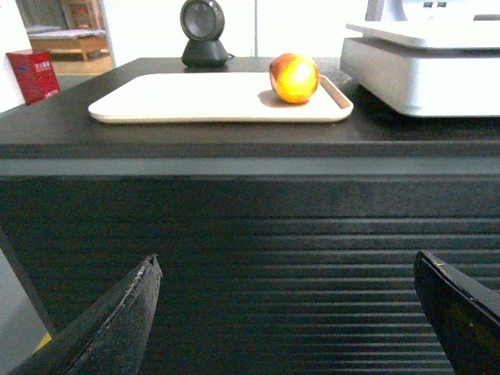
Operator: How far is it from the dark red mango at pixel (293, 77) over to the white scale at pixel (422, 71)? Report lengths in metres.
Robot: 0.143 metres
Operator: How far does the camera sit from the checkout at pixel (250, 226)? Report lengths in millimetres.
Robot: 344 millimetres
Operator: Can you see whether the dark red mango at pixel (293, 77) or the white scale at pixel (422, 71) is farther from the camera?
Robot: The dark red mango
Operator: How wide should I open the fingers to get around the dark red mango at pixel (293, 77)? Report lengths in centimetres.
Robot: 6.0 centimetres
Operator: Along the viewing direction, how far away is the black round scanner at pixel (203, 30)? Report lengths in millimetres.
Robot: 659 millimetres
